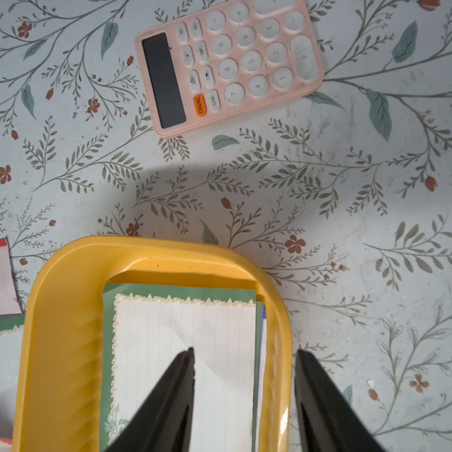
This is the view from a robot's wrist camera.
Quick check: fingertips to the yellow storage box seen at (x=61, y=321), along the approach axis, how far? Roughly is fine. 7 cm ahead.
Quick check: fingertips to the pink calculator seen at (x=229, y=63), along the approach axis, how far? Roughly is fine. 17 cm ahead.
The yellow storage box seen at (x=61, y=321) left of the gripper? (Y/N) Y.
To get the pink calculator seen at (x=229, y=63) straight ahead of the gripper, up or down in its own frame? Move up.
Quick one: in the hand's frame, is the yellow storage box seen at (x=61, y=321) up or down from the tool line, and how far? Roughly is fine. Move the gripper 5 cm down.
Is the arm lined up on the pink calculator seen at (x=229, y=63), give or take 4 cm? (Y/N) N.
